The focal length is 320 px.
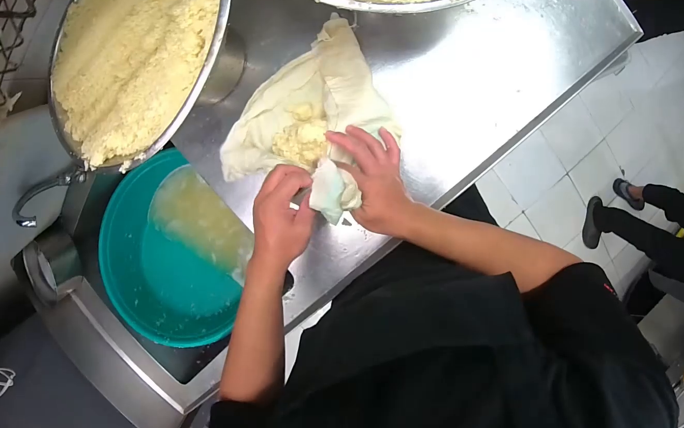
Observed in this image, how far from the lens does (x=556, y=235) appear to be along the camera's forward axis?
127.9 centimetres

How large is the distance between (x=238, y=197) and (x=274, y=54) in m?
0.257

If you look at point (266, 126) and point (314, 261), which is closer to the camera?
point (266, 126)

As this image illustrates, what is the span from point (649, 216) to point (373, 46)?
1.717 meters

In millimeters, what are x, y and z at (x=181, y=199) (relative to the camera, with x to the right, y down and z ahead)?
(-460, -50, 830)

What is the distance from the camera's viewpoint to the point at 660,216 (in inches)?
42.78

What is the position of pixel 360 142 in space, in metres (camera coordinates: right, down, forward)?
(0.024, -0.094, 0.411)

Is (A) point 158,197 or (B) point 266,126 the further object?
(A) point 158,197

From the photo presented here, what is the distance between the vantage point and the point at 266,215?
0.367 meters

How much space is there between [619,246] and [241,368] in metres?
1.757

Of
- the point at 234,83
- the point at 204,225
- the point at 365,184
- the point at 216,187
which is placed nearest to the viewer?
the point at 365,184

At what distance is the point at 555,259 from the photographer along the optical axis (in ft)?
1.006

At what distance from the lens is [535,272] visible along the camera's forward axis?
0.988 feet

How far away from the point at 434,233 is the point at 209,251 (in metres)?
0.671

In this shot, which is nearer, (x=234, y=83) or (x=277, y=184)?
(x=277, y=184)

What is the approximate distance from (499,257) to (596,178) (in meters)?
1.402

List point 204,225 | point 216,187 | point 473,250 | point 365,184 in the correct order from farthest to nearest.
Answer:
point 204,225, point 216,187, point 365,184, point 473,250

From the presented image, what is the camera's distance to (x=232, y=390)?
1.153 ft

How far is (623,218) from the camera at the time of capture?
1.166m

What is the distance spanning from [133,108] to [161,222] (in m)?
0.593

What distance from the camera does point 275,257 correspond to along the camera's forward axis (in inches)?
14.48

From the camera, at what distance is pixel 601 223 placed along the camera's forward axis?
3.905 ft

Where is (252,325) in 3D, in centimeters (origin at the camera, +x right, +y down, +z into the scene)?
(-11.5, 13.6, 37.0)
